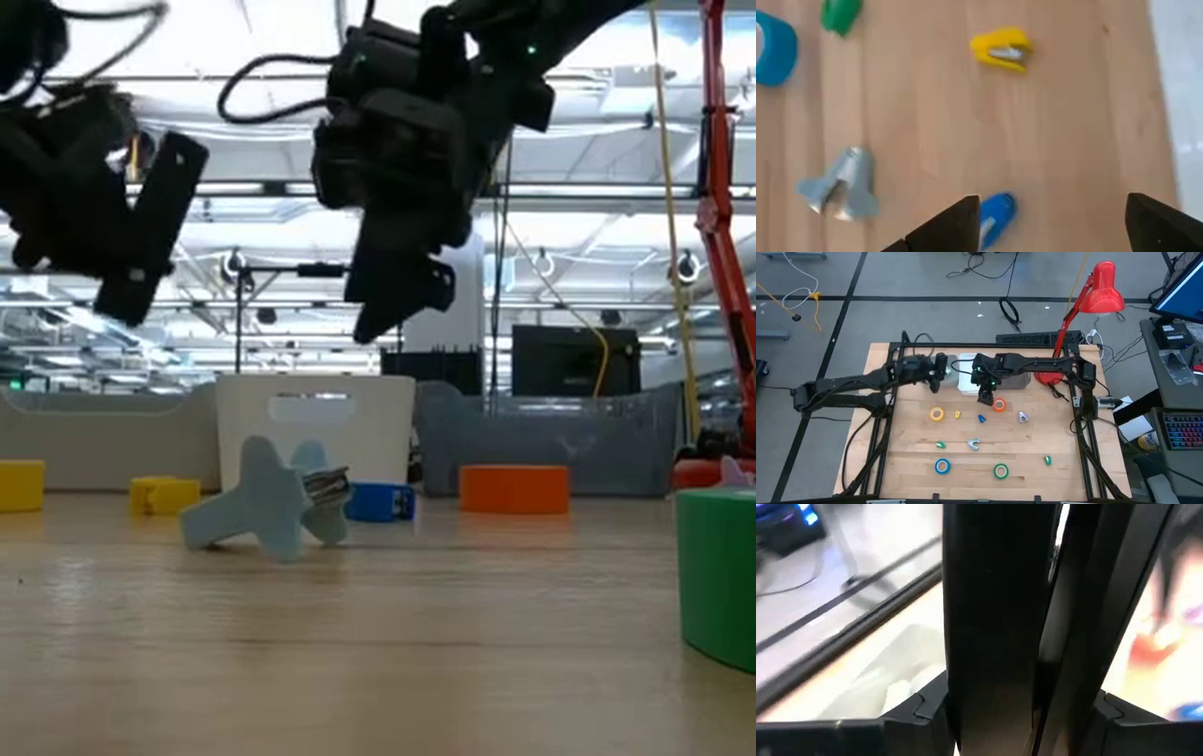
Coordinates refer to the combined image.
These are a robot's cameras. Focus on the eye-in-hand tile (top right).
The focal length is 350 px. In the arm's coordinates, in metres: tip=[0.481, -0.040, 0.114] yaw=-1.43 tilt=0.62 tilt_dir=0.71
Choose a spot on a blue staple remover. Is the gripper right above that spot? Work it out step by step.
Blue staple remover: pixel (992, 217)
Spot straight below the gripper: (1100, 205)
Offset right in the picture ≈ -0.063 m
Offset up in the picture ≈ -0.006 m
Picture right, in the arm's axes = (cos(yaw), sin(yaw)) = (cos(-1.43), sin(-1.43)) = (0.140, -0.990)
Picture up, in the arm's axes = (-sin(yaw), cos(yaw)) = (0.990, 0.140)
Move = offset right * picture right + offset up * picture up = -0.063 * (0.140, -0.990) + (-0.006) * (0.990, 0.140) = (-0.015, 0.062) m
New position = tip + move = (0.481, -0.040) + (-0.015, 0.062) = (0.466, 0.022) m
Length of the move = sqrt((-0.015)^2 + 0.062^2) = 0.064 m
Lined up (within 0.02 m)? 0.064 >= 0.02, so no
